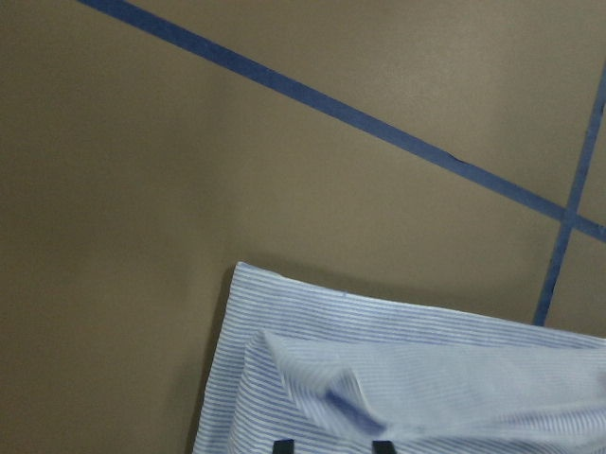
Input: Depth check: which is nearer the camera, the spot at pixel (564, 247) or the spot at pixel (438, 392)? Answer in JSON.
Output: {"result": "spot at pixel (438, 392)"}
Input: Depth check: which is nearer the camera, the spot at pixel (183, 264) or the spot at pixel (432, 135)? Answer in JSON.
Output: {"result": "spot at pixel (183, 264)"}
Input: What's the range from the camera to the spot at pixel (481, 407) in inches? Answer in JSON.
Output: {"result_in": 9.9}
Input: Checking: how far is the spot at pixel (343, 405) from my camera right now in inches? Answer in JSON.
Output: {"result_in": 9.0}
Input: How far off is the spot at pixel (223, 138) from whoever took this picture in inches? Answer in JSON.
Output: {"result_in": 9.0}
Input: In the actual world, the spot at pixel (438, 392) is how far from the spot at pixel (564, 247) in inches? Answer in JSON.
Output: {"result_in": 5.2}
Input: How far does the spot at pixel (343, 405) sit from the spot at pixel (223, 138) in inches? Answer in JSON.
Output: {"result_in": 6.0}
